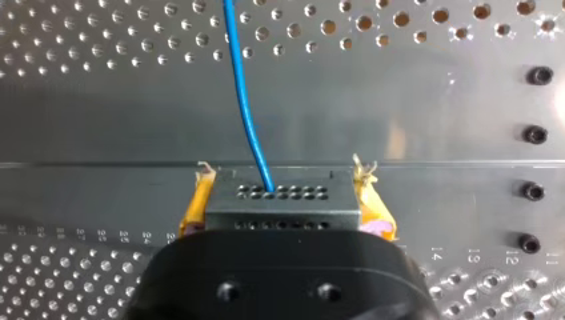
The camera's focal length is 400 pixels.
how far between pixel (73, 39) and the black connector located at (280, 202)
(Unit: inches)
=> ~9.7 in.
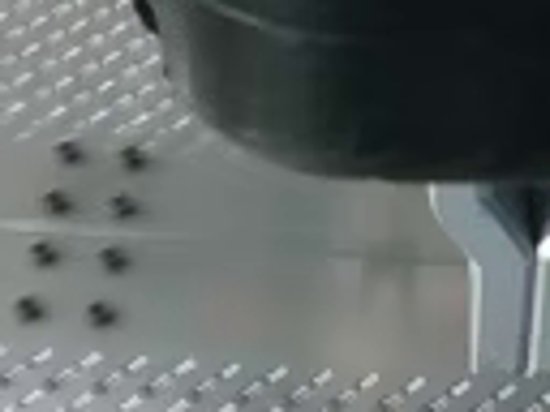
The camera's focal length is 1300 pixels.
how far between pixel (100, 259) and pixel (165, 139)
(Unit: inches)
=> ~3.0 in.
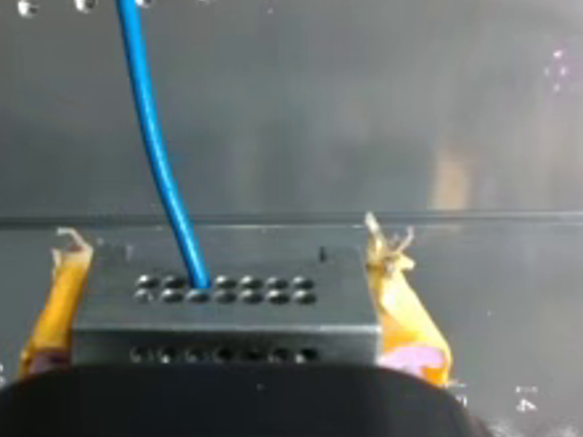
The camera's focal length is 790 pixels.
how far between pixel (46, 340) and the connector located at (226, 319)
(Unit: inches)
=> ~1.1 in.
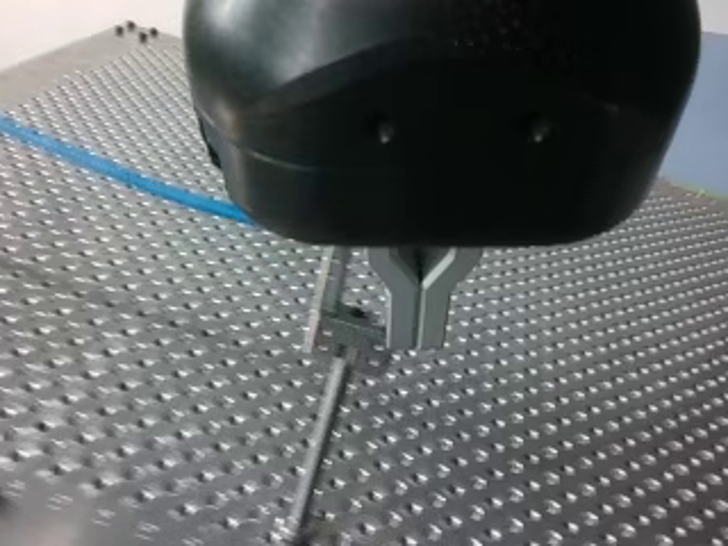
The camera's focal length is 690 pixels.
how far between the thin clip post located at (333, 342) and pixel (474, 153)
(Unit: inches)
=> ~6.8 in.
